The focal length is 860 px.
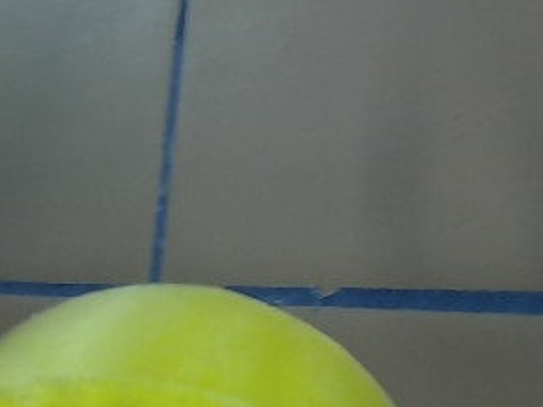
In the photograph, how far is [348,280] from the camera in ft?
1.387

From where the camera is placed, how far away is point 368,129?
43.1 cm

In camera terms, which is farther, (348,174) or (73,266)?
(73,266)

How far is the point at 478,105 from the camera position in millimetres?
389

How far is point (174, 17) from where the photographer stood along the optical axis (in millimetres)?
555

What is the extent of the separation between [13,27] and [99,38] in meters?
0.121

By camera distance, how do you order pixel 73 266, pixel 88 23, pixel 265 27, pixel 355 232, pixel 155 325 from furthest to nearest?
pixel 88 23
pixel 73 266
pixel 265 27
pixel 355 232
pixel 155 325

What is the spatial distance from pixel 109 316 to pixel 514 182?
0.275 m

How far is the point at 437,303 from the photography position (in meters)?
0.387

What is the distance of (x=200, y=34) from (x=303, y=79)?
0.098 metres

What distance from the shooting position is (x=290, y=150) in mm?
465

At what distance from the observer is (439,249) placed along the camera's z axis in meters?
0.391

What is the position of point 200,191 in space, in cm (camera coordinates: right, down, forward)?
(-4.1, -0.7, 50.8)

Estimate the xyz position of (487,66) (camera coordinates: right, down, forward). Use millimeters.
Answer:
(100, -63, 390)

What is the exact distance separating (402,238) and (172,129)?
0.189 m

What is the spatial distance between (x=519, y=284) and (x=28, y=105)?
42.4 centimetres

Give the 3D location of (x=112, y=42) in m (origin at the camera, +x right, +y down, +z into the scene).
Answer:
(-0.109, -0.111, 0.597)

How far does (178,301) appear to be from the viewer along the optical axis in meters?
0.136

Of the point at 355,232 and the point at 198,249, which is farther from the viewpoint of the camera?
the point at 198,249

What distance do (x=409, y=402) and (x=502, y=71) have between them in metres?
0.155

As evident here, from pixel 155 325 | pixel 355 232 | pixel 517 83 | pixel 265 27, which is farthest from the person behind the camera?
pixel 265 27

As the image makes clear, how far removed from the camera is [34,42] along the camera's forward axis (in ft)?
2.188

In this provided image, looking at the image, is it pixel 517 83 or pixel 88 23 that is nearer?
pixel 517 83
